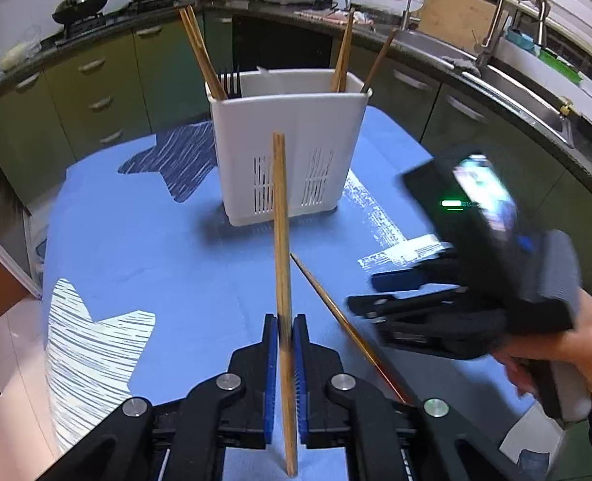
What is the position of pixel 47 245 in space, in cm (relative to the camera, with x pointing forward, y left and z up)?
(30.2, 33.5, -0.3)

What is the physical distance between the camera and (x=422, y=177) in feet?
0.444

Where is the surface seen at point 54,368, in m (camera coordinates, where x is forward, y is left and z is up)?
(0.209, 0.245, -0.129)

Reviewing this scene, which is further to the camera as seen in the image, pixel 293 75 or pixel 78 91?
pixel 78 91

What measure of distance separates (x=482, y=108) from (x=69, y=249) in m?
0.917

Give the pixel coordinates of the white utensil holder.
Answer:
[292, 146]

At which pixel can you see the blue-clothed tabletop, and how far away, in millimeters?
[169,263], 302 millimeters

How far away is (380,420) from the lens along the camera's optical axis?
63 millimetres

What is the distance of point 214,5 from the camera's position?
3.752 feet

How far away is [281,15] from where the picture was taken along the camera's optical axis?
90.7cm

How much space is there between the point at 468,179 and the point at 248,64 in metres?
1.394

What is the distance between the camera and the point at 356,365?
0.830 ft

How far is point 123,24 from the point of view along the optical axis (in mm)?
964

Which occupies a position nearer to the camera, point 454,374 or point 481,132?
point 454,374

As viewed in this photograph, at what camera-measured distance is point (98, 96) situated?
114.3 cm

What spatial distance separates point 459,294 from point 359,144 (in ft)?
1.208

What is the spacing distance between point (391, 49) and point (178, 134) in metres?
0.671

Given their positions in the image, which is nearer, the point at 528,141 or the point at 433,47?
the point at 528,141

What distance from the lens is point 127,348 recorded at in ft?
0.782
